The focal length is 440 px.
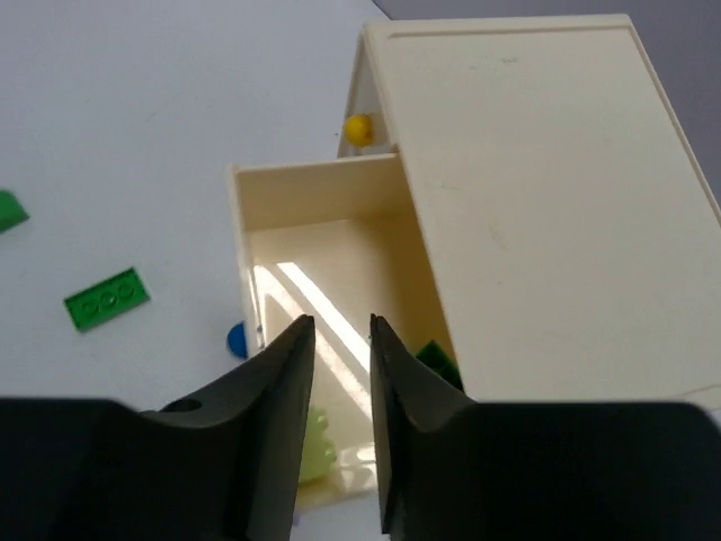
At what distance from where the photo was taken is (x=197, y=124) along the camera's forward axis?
0.461m

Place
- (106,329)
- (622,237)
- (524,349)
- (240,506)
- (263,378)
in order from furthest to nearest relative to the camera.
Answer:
(106,329)
(622,237)
(524,349)
(263,378)
(240,506)

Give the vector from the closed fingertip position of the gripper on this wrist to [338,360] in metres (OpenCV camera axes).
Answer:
(-0.006, 0.030, 0.101)

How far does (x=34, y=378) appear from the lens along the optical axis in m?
0.366

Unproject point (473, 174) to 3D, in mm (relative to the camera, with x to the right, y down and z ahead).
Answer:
(56, -51, 217)

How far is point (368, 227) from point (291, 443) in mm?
192

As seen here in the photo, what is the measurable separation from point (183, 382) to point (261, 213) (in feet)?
0.709

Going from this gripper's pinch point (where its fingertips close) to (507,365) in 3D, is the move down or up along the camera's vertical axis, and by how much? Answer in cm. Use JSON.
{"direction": "down", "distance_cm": 2.2}

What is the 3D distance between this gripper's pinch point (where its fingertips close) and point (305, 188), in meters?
0.101

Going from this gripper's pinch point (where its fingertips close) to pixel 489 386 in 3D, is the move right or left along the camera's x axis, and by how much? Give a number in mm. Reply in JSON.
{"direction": "right", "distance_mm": 61}

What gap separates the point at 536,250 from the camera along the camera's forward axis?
21.1 cm

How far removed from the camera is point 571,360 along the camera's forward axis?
197 mm

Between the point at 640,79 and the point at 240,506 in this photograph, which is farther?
the point at 640,79

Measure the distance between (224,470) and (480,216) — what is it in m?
0.183

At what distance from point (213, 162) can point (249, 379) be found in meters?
0.408

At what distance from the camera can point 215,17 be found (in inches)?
19.85

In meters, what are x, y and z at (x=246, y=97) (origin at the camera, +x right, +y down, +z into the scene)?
(-0.126, -0.197, 0.481)

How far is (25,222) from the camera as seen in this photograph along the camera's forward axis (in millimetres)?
400

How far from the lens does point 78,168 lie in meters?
0.424

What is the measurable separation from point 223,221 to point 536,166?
0.308m

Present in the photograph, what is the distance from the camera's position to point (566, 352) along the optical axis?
198 mm

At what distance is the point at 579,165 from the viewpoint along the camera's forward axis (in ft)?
0.758

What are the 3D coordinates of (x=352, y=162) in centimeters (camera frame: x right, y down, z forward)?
(-0.4, -5.5, 21.0)

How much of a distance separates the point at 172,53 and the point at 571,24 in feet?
1.345

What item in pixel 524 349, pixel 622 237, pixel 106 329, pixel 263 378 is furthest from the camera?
pixel 106 329

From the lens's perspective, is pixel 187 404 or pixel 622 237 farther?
pixel 622 237

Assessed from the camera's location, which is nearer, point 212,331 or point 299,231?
point 299,231
